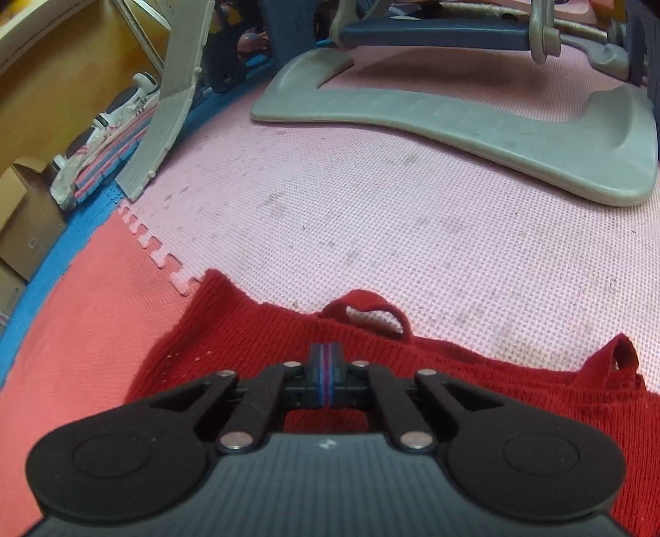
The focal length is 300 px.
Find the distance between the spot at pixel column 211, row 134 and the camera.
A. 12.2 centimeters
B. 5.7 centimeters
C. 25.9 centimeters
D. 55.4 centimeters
D. 55.4 centimeters
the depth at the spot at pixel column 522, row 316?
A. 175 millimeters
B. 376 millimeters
A. 175 millimeters
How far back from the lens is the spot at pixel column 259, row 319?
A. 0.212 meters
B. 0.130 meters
A. 0.212 meters
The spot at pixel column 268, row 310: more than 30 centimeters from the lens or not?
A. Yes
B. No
B. No
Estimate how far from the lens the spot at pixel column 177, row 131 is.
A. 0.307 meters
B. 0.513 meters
B. 0.513 meters
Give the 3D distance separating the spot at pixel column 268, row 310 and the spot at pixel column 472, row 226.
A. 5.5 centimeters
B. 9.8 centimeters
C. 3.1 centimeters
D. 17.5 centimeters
D. 17.5 centimeters
